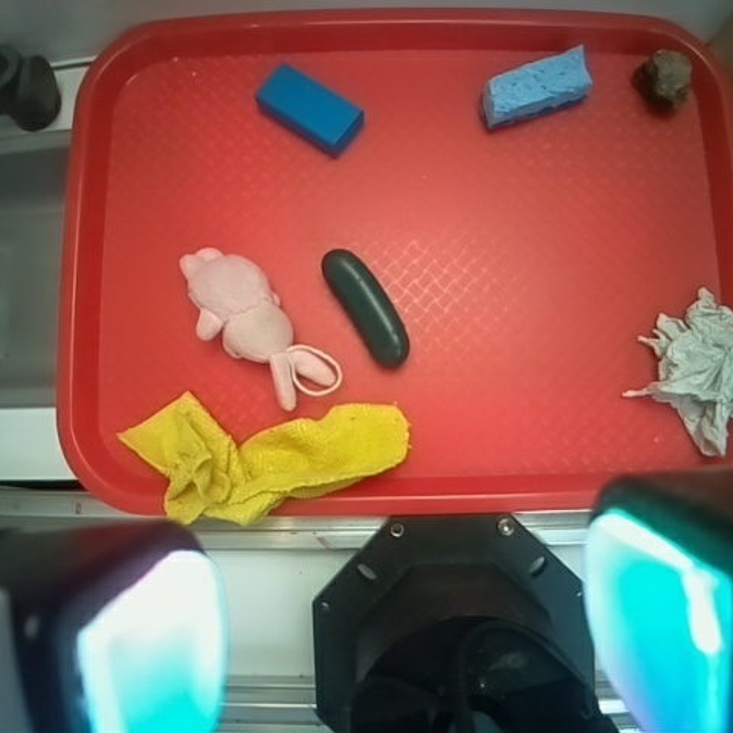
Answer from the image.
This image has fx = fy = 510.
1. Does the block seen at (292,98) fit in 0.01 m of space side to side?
No.
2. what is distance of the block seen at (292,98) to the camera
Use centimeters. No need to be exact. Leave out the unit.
30
